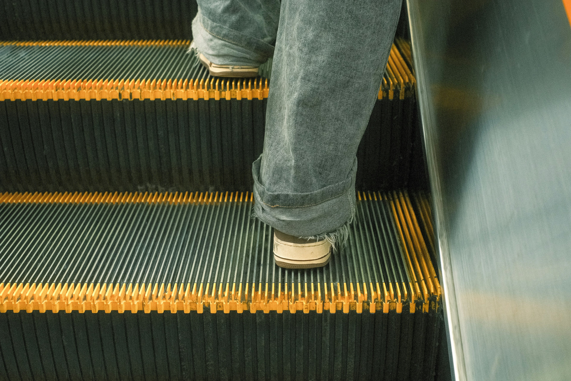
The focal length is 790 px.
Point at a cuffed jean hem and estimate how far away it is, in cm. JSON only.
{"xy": [305, 207], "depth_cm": 112.6}
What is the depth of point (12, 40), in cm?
156.8
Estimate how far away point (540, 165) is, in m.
0.87
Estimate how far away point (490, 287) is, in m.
0.96
